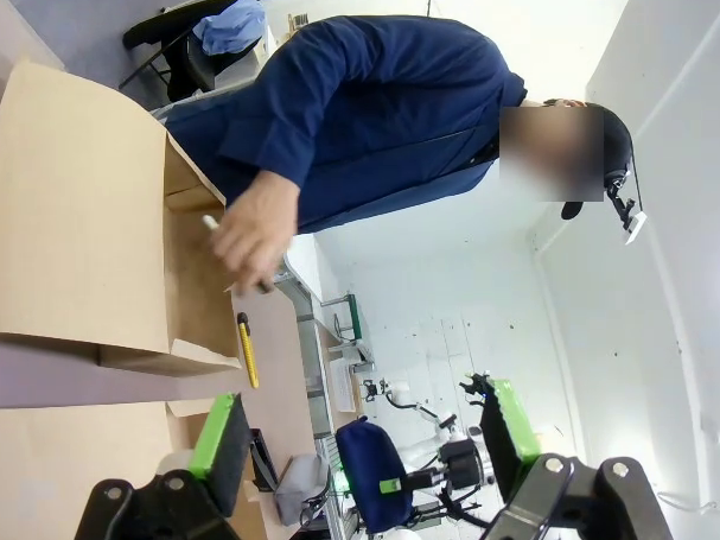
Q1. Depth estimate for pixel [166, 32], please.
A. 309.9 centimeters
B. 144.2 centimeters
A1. B

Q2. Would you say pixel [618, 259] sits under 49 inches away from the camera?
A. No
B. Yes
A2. A

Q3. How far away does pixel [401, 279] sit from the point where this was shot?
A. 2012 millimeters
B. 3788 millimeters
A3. B

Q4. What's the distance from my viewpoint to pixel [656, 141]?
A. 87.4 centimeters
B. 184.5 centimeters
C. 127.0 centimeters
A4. B

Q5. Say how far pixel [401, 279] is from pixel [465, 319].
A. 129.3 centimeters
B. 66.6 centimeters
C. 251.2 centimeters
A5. B

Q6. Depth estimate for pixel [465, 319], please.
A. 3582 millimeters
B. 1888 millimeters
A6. A

